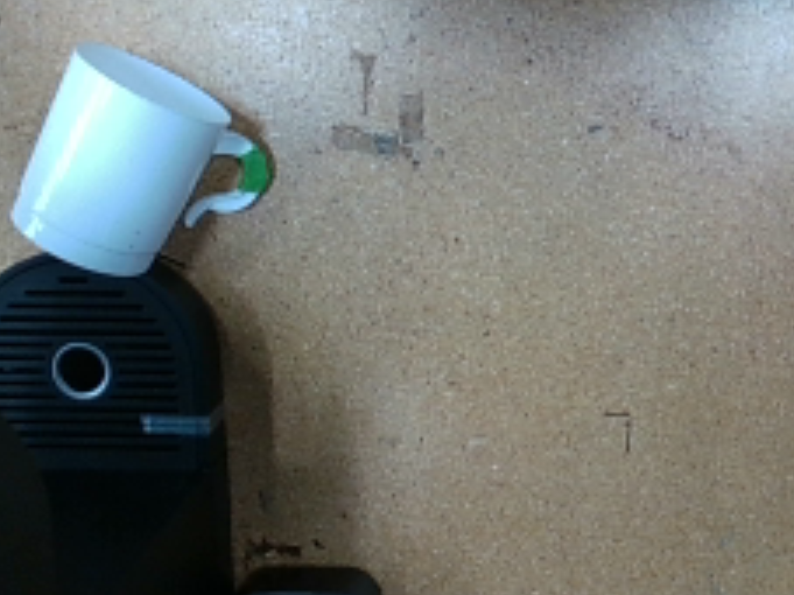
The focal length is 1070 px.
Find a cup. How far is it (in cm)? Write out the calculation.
Location: (131, 138)
Edge pixels: (107, 270), (185, 83)
Apparent span = √((185 − 107)² + (270 − 83)²) = 203 px
Actual span ≈ 9.5 cm
Distance = focal length × actual span / apparent span = 1070 × 9.5 / 203 = 50.1 cm
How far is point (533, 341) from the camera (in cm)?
54.1
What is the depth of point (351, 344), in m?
0.544
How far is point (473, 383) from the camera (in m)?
0.547
